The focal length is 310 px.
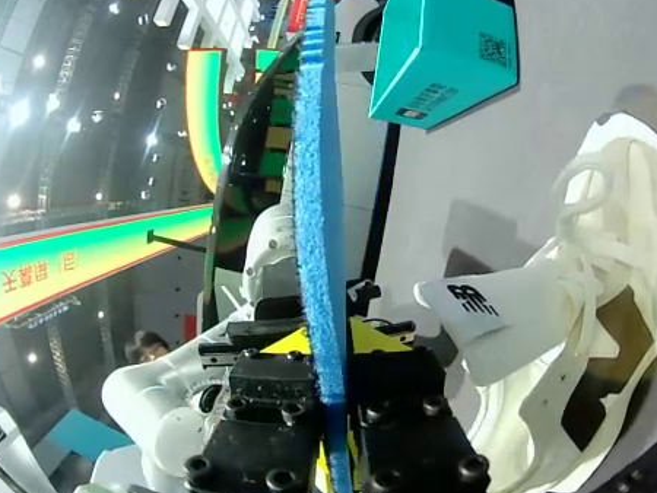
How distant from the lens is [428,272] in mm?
560

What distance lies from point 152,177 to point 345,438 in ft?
23.76

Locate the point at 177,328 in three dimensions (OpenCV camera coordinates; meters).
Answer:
(-3.497, 2.004, 6.452)

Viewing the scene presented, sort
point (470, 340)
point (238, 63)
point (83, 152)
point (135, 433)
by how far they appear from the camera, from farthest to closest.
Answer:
point (238, 63)
point (83, 152)
point (135, 433)
point (470, 340)

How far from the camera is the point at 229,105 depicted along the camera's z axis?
19.695ft

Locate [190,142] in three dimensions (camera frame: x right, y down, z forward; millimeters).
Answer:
(-3002, -2181, 5935)

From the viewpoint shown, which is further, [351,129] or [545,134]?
[351,129]

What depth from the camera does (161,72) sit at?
5.15 metres

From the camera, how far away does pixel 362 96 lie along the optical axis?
93.81 inches

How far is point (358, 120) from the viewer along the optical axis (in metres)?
2.42

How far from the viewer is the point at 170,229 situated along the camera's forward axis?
624.7cm

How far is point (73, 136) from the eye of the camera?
3723 mm

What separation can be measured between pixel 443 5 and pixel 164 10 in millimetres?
6941

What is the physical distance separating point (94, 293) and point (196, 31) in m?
6.08

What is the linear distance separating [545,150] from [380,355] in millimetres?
299

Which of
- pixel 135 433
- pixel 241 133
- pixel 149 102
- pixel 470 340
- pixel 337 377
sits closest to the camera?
pixel 337 377

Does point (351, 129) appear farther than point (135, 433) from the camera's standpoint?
Yes

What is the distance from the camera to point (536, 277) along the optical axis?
124mm

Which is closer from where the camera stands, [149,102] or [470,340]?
[470,340]

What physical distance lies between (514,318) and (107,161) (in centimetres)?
648.2

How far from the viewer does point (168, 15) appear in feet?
14.43

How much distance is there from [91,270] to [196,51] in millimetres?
5095

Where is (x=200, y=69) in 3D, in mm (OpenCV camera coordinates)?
(-2850, -3800, 5552)
